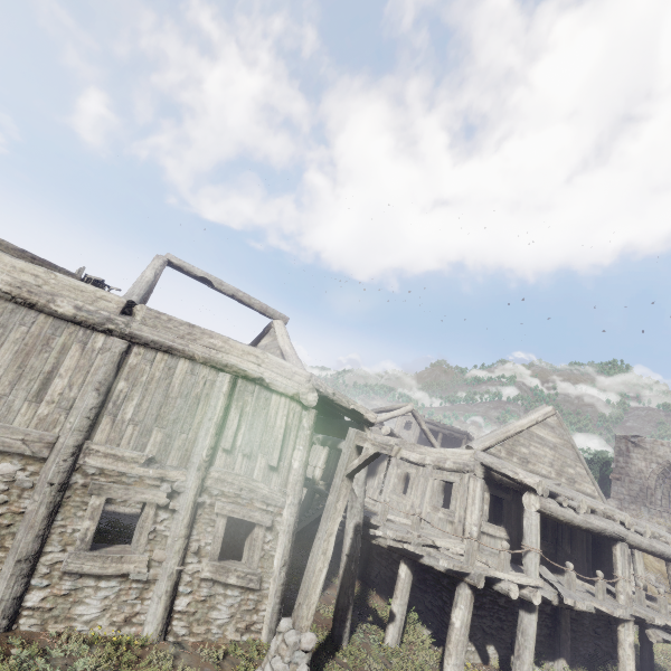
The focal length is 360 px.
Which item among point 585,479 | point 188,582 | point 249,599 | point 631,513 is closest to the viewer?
point 188,582

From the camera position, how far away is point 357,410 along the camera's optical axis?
32.6ft

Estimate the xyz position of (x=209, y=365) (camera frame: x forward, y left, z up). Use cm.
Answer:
(821, 291, -70)

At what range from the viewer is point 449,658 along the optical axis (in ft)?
26.6

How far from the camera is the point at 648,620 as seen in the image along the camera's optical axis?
11.9 m

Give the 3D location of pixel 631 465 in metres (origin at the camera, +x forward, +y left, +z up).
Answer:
(25.42, -20.53, -9.10)

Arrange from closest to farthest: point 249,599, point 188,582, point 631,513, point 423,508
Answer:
1. point 188,582
2. point 249,599
3. point 423,508
4. point 631,513

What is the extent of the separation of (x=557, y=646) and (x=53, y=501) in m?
16.0

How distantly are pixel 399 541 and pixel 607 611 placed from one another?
5826mm

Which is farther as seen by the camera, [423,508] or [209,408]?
[423,508]

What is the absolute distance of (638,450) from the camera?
2551 centimetres

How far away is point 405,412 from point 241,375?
1661cm

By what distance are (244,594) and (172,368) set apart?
5152 mm

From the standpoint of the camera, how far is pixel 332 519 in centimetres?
687

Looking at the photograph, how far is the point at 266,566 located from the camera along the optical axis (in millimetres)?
8145

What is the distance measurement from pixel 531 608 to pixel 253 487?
25.8ft

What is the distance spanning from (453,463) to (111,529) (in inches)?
480

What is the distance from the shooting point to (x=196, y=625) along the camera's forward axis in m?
7.17

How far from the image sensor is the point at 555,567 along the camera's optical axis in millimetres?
13343

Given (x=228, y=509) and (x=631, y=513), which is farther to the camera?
(x=631, y=513)

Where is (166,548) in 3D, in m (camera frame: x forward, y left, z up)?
(7.12, 3.38, -4.26)

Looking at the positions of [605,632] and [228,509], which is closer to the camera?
[228,509]

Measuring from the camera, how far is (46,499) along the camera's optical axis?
618 cm
